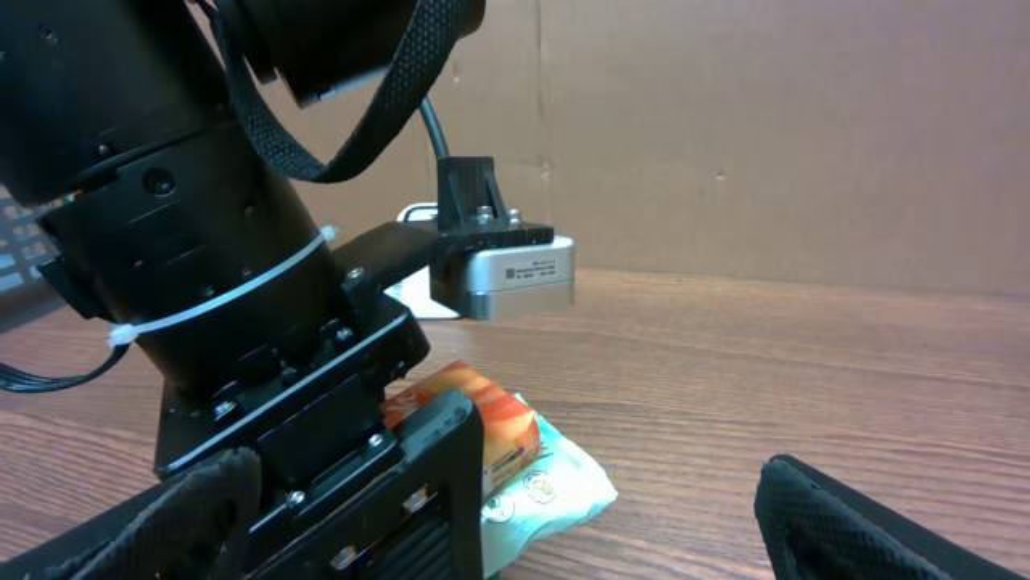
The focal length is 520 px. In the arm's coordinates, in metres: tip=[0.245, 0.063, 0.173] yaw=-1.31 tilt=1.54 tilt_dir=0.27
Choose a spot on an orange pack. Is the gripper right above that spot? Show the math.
Orange pack: at (509, 418)
Spot straight below the gripper: below the picture
Offset right in the picture ~ -0.004 m
Offset up in the picture ~ 0.088 m
Picture right, in the arm's axes = (cos(yaw), sin(yaw)) = (cos(-1.31), sin(-1.31)) = (0.258, -0.966)
Picture up, in the arm's axes = (-sin(yaw), cos(yaw)) = (0.966, 0.258)
Move = offset right * picture right + offset up * picture up = -0.004 * (0.258, -0.966) + 0.088 * (0.966, 0.258) = (0.084, 0.027) m
Target = tip + move = (0.245, 0.063) + (0.084, 0.027) = (0.329, 0.090) m
Length of the move = sqrt(0.084**2 + 0.027**2) = 0.088 m
Lined up (within 0.02 m)? 0.088 >= 0.02, so no
